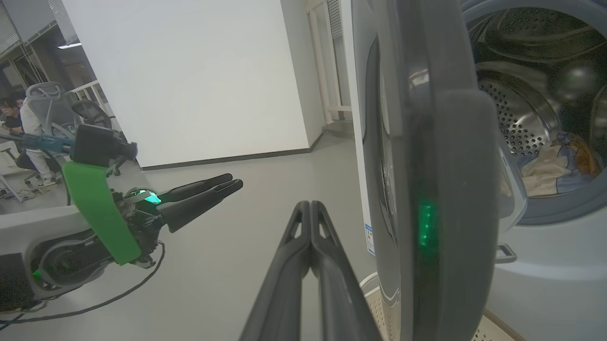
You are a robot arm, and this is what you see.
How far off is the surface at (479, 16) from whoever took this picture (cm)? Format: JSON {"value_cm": 28.1}
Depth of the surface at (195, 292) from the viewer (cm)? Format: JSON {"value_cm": 80.1}
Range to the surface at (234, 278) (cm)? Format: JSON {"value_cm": 82.9}
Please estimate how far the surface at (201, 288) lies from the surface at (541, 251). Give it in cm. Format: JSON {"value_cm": 90.1}
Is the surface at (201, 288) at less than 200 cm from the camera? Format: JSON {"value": true}
